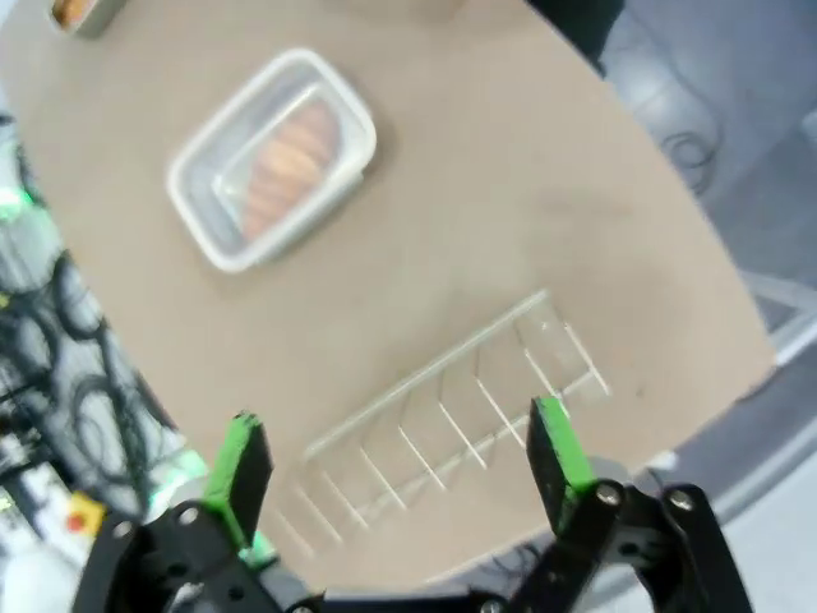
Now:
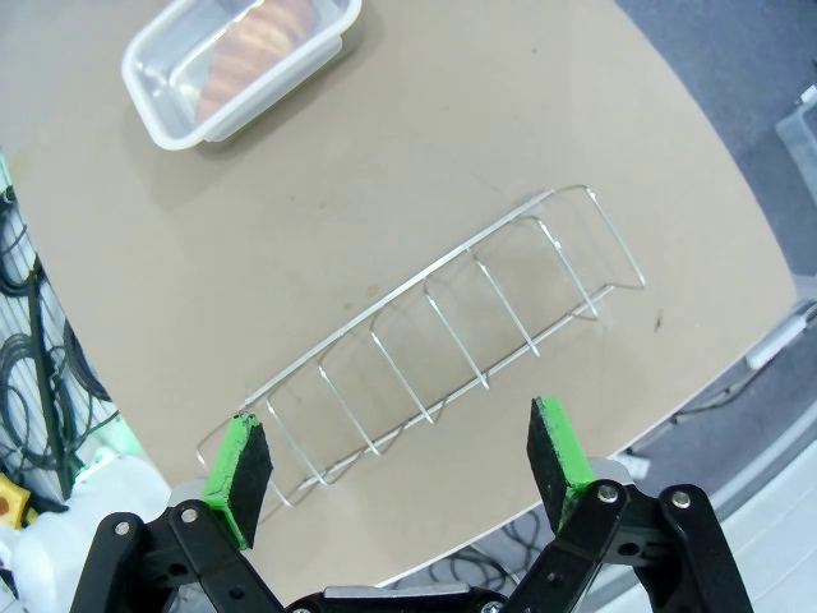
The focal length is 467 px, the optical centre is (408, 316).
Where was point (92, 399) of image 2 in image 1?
[164, 430]
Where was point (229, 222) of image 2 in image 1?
[281, 315]
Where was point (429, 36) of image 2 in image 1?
[440, 150]
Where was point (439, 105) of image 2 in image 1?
[451, 218]
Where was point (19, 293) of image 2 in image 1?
[88, 337]
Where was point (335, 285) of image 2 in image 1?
[371, 368]
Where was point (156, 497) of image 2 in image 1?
hidden
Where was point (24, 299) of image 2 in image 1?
[93, 342]
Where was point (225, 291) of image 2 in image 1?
[283, 370]
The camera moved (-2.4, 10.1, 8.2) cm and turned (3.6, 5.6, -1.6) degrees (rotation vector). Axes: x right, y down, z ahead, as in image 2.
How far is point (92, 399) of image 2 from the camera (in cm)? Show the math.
Match in image 1: (164, 430)
Lens distortion: too large to triangulate
Depth ≈ 56.2 cm
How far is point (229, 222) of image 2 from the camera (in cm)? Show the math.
Match in image 1: (281, 315)
Lens distortion: too large to triangulate
Depth ≈ 36.3 cm
